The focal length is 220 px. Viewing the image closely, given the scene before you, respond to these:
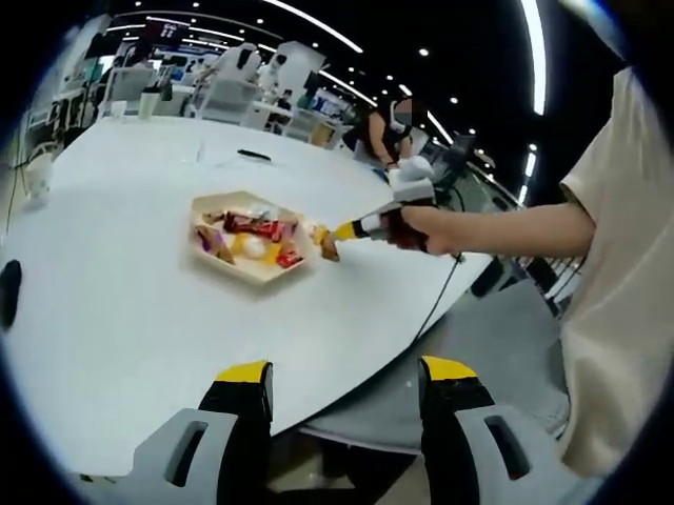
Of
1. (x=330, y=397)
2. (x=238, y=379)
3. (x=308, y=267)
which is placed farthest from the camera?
(x=308, y=267)

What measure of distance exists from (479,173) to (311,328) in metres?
5.992

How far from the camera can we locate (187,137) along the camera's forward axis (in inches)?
21.21

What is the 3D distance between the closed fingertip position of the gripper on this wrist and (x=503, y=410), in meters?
0.096

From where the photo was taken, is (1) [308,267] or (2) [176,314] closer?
(2) [176,314]

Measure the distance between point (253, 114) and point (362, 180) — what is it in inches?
84.80

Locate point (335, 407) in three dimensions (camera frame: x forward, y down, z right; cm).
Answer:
(20.5, 16.3, -0.7)

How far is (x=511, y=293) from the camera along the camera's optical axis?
37.7 cm

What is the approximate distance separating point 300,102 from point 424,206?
4073 mm

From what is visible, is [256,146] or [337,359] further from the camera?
[256,146]

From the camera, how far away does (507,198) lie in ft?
13.974

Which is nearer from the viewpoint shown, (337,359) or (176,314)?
(176,314)

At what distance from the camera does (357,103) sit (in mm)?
4531

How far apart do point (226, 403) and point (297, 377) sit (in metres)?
0.162

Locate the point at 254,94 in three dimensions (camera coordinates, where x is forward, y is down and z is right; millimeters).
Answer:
(1403, -1381, -733)

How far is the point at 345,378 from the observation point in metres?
0.237

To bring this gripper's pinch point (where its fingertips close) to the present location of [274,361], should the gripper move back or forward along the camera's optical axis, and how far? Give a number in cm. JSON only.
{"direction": "forward", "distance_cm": 8.8}

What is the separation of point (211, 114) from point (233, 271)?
1.838 meters

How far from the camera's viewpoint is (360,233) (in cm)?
37.1

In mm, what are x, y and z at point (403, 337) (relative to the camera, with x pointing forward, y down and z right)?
(342, 130, 102)

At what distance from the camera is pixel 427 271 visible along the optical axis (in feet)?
1.947

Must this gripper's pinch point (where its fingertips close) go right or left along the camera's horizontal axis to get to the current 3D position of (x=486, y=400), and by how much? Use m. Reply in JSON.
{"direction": "right", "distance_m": 0.058}

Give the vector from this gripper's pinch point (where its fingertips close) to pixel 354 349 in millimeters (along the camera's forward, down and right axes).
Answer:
(153, 70, 19)

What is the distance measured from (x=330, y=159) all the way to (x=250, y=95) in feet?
3.671

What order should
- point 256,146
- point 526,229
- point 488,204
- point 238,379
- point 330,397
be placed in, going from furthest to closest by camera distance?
point 488,204, point 256,146, point 526,229, point 330,397, point 238,379

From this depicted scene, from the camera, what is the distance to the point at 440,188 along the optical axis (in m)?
2.046

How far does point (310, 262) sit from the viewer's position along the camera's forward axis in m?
0.373
